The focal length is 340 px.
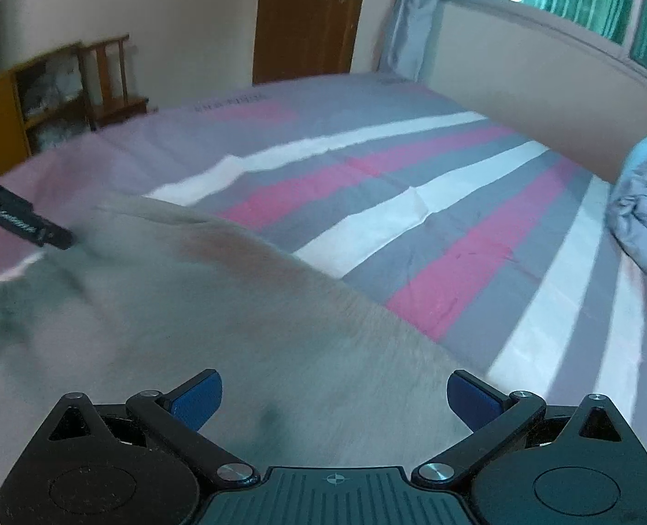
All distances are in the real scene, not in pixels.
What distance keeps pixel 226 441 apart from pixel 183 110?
692 millimetres

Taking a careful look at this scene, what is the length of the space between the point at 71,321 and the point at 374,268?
0.950ft

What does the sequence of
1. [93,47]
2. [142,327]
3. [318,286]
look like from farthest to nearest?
[93,47]
[318,286]
[142,327]

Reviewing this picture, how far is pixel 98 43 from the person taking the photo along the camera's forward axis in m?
1.372

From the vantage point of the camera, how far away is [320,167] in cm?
50.5

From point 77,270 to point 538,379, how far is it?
0.442 metres

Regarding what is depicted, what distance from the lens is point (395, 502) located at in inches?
1.83

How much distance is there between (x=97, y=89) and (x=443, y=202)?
2120 mm

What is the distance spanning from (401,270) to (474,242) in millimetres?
125

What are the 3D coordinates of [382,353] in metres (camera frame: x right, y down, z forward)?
(0.046, 0.071, 0.262)

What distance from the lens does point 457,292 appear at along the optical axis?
324mm

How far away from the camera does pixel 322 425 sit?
0.694ft

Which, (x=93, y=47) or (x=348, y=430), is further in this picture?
(x=93, y=47)

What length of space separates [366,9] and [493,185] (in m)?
1.701

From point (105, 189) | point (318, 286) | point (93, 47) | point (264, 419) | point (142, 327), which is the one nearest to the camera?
point (264, 419)

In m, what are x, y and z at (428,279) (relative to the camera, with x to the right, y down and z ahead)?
(0.105, 0.016, 0.335)

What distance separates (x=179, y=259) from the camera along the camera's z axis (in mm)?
297

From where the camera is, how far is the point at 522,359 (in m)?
0.267

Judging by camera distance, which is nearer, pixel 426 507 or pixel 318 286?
pixel 426 507

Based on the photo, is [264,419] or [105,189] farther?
[105,189]

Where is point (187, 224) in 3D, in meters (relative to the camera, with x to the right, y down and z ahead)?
(-0.140, -0.041, 0.337)

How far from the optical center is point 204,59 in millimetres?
2011

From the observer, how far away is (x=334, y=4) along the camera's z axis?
1627mm
